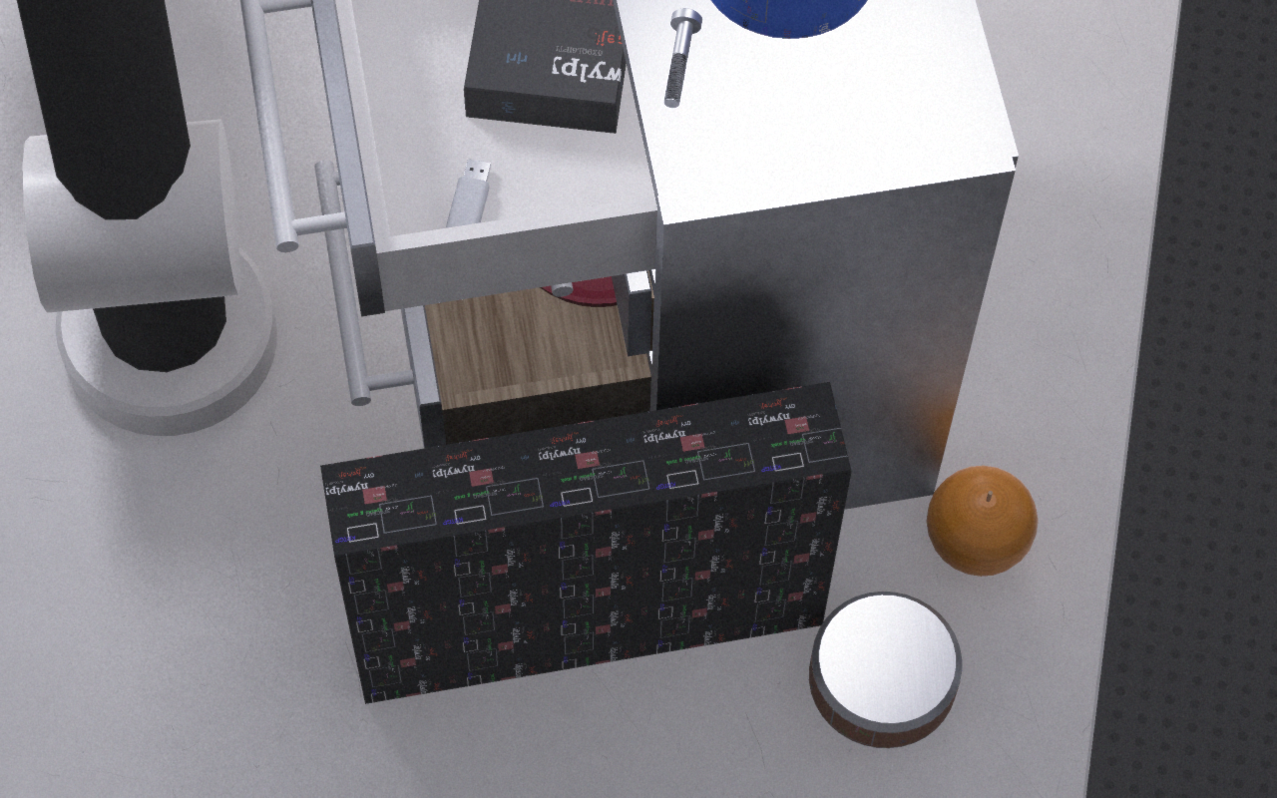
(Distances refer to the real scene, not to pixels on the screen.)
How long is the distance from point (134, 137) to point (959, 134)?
443 mm

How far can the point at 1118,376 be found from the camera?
5.750 ft

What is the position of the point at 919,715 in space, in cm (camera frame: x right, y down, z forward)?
(15.7, 17.7, 161.8)

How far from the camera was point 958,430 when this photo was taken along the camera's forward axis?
1.735 m

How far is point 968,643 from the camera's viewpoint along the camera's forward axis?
1675mm

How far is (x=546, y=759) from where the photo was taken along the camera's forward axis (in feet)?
5.384

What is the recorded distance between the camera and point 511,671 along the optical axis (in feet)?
5.416

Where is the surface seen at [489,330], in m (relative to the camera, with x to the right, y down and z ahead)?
(-0.084, -0.039, 1.639)

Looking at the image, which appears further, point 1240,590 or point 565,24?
point 1240,590

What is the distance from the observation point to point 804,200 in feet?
4.494

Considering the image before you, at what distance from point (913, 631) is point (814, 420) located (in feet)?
0.649

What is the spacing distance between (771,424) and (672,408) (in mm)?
52

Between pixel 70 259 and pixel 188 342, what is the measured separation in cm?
12.9

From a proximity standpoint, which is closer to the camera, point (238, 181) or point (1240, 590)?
point (238, 181)

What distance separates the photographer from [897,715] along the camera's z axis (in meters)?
1.618

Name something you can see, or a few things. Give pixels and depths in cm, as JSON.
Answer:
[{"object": "box", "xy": [589, 541], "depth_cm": 150.3}, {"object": "bolt", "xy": [677, 69], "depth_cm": 138.9}]

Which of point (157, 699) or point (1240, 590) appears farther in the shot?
point (1240, 590)

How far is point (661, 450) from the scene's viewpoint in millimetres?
1489
